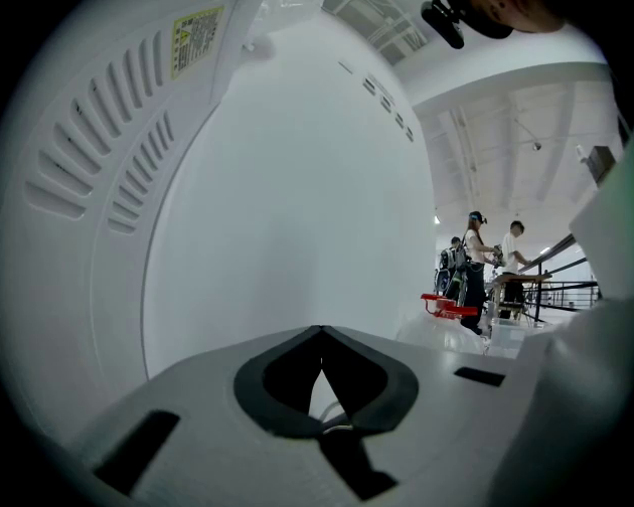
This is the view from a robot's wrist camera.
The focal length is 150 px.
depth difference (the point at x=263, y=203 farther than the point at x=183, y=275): 0.069 m
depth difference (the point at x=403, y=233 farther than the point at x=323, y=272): 0.222 m
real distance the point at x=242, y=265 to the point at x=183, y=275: 0.086 m
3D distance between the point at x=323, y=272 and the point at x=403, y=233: 0.400 m
